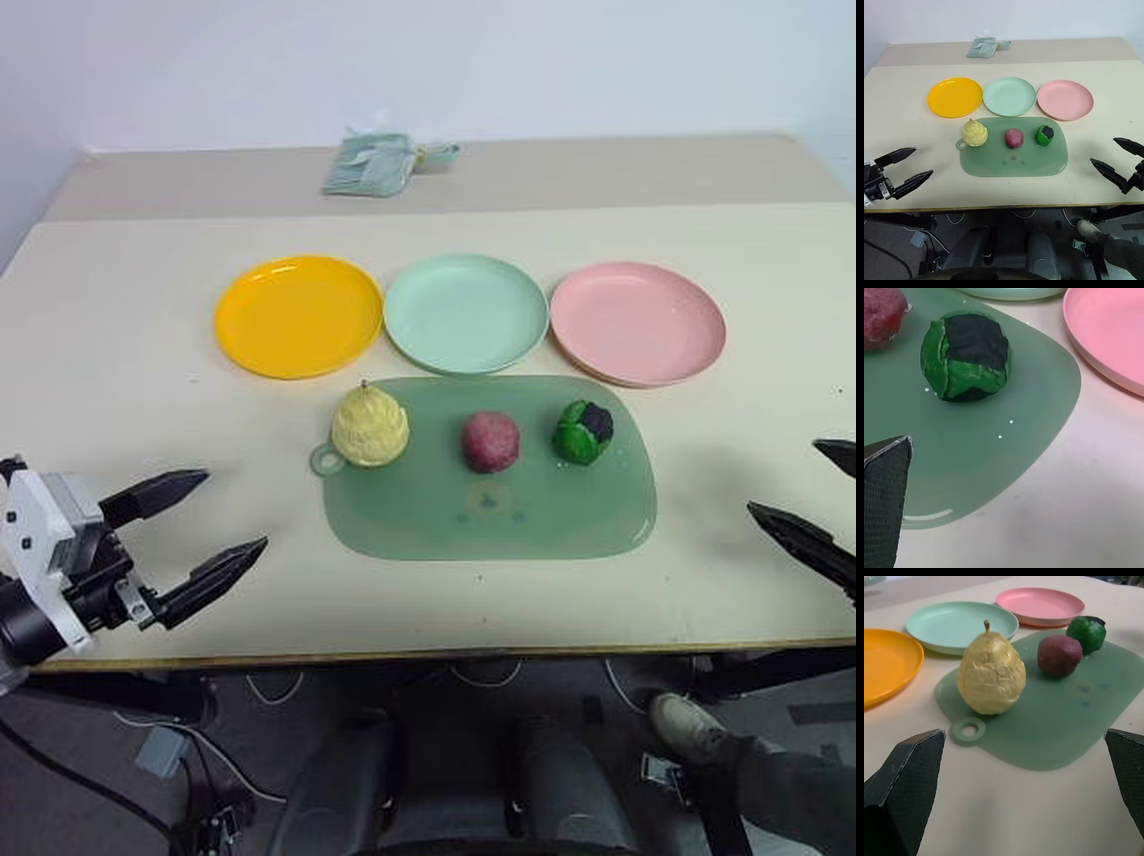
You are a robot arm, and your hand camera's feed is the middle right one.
Given the surface at (958, 419) and the surface at (1081, 319), the farther one from the lens is the surface at (1081, 319).
From the viewpoint of this photo, the surface at (986, 512) is twenty-one centimetres away.
Going straight from the surface at (966, 344) to the surface at (986, 512) covers ten centimetres.
Seen from the camera, the surface at (950, 382) lies at a depth of twenty-four centimetres.
